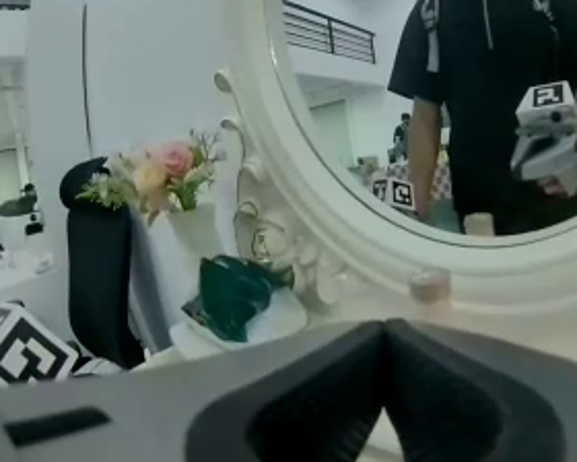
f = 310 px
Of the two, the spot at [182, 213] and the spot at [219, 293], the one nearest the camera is the spot at [219, 293].
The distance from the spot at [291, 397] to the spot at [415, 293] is 16.0 centimetres.
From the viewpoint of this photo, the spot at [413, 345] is 9.1 centimetres away.
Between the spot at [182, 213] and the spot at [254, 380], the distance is 44.0 centimetres.
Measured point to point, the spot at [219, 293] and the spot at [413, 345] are 32.8 centimetres apart.
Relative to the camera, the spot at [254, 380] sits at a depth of 7.9 centimetres.
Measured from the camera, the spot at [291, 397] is 7.3 centimetres away.
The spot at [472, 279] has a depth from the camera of 22.3 centimetres.
